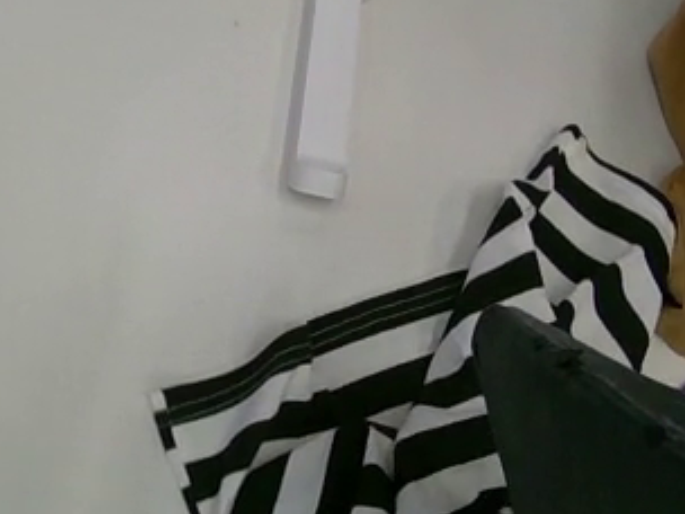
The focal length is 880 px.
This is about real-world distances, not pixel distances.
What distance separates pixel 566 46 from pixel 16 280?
15.41 inches

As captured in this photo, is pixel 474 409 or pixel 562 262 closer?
pixel 474 409

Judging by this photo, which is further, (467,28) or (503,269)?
(467,28)

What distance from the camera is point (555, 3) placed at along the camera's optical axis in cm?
62.1

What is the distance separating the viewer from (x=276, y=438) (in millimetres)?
426

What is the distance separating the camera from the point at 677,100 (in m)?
0.59

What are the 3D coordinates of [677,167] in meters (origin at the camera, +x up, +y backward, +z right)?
(0.055, -0.558, 0.202)

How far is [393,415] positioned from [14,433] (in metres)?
0.18

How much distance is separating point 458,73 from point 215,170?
0.589 feet

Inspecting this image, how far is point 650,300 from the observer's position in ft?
1.70

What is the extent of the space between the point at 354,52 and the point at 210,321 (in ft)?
0.62

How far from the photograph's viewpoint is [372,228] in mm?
499

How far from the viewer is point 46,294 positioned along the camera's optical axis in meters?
0.43

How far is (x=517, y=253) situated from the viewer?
493mm

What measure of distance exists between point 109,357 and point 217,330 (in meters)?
0.06

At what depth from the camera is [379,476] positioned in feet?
1.35

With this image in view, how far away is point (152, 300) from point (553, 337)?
337mm

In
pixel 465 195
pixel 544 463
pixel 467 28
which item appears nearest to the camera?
pixel 544 463

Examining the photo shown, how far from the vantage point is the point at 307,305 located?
0.47 metres

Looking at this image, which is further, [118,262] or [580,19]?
[580,19]

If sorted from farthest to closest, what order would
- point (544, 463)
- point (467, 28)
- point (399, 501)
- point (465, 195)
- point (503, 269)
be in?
point (467, 28), point (465, 195), point (503, 269), point (399, 501), point (544, 463)

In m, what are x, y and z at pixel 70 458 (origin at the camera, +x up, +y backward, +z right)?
(-0.094, -0.399, -0.126)

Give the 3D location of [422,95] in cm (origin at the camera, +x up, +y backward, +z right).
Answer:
(10.0, -55.1, 4.8)
